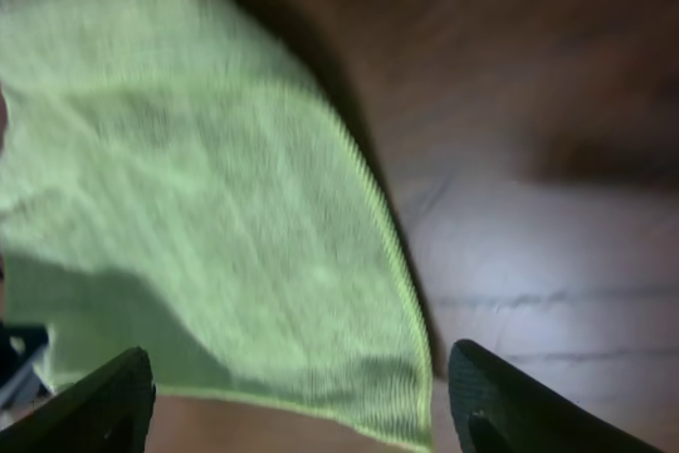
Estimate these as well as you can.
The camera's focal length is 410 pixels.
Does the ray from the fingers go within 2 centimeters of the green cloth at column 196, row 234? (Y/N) N
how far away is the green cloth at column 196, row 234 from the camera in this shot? 21.3 centimeters
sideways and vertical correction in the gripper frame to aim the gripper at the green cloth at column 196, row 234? left by 5.0 centimeters; down by 2.2 centimeters
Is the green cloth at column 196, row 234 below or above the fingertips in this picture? above
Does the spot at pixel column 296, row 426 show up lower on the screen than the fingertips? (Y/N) Y
